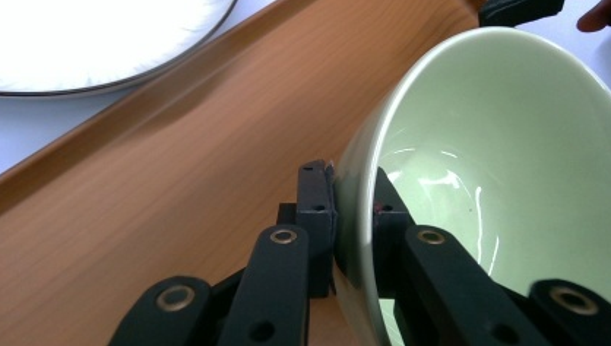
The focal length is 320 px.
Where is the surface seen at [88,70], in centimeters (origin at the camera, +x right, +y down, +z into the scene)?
(-9.6, -4.5, 14.0)

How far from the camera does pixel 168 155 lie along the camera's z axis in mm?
148

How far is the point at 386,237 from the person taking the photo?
77mm

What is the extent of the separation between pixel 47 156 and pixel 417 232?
0.457 ft

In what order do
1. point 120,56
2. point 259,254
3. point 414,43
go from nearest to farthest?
point 259,254, point 120,56, point 414,43

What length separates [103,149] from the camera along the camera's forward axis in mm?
139

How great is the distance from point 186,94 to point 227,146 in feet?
0.11

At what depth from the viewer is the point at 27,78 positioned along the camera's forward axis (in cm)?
13.1

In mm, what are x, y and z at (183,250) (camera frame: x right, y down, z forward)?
(-54, 34, 140)

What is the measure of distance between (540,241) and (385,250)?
10.6cm

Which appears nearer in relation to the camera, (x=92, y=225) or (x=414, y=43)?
(x=92, y=225)

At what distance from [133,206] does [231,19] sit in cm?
11.4

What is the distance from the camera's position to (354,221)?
75 millimetres

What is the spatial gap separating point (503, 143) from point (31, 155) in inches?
7.83

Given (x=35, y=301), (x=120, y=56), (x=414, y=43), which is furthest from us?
(x=414, y=43)

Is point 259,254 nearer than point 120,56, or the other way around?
point 259,254

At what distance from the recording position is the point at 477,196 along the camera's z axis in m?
0.16

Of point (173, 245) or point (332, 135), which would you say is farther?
point (332, 135)

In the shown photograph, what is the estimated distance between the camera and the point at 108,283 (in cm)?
12.8

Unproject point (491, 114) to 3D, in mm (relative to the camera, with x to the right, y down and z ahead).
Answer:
(80, -25, 135)

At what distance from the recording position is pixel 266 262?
64mm

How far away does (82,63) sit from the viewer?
0.464 feet
